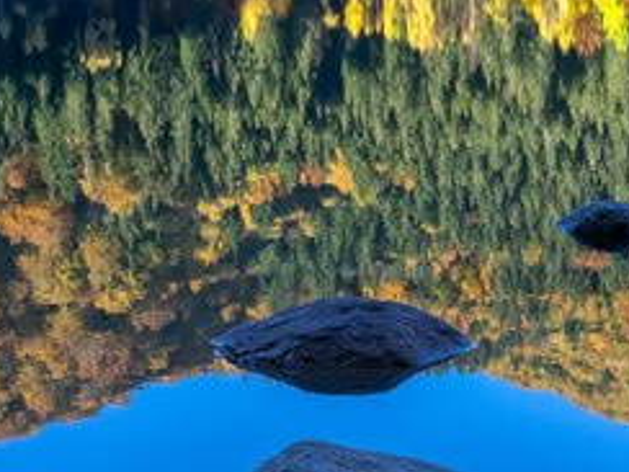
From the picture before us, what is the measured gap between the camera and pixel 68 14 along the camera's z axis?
73.3 metres

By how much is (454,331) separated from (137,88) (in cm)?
2156

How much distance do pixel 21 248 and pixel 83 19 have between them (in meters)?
51.1

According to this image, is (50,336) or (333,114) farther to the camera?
(333,114)

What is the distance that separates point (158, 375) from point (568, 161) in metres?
12.0

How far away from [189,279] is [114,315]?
149 centimetres

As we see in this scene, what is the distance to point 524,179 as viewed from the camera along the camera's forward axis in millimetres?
22550

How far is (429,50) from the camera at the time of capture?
154 feet

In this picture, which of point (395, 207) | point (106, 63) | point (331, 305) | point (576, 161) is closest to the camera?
point (331, 305)

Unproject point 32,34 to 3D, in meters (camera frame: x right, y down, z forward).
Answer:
(-9.50, -6.79, 55.94)

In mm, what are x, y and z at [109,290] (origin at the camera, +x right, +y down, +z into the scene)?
(-1970, 518, 16043)

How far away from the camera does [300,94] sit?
33283 millimetres

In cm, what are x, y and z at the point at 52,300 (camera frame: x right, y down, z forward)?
(-244, 60, 1558)

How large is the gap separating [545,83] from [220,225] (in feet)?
56.5

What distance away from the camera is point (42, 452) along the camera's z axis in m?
11.2

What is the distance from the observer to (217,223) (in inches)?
767

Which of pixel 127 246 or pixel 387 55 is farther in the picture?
pixel 387 55

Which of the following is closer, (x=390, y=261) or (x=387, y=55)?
(x=390, y=261)

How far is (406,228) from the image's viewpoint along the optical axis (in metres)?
19.0

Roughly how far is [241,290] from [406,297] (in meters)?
1.61

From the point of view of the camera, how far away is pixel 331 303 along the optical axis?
546 inches

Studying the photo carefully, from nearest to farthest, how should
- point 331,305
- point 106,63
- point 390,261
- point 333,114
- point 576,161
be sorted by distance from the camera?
point 331,305
point 390,261
point 576,161
point 333,114
point 106,63

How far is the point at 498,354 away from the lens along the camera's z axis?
532 inches
